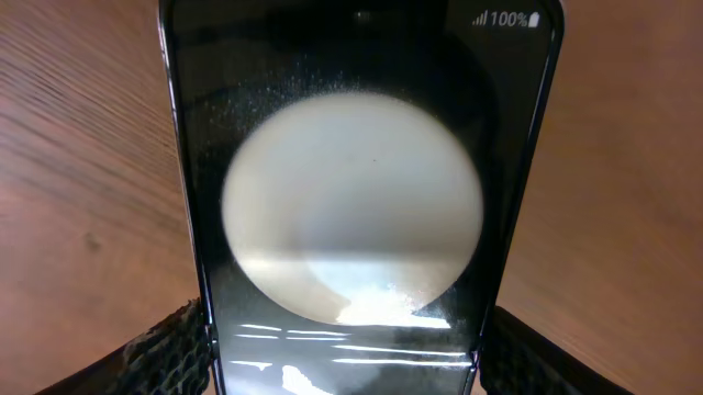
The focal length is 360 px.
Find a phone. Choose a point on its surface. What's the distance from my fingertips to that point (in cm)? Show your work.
Where the fingertips would meet: at (348, 325), depth ~ 9.5 cm
Phone: at (443, 64), depth ~ 6.5 cm
Forward = object depth - fingertip depth = 6.5 - 9.5 = -3.0 cm
Right of the fingertips ~ 1.8 cm
Down from the fingertips ~ -5.8 cm
Straight-line distance = sqrt(forward**2 + right**2 + down**2) = sqrt((-3.0)**2 + 1.8**2 + (-5.8)**2) = 6.8 cm
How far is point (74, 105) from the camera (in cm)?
13.2
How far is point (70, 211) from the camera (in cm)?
14.4
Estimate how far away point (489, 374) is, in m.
0.092
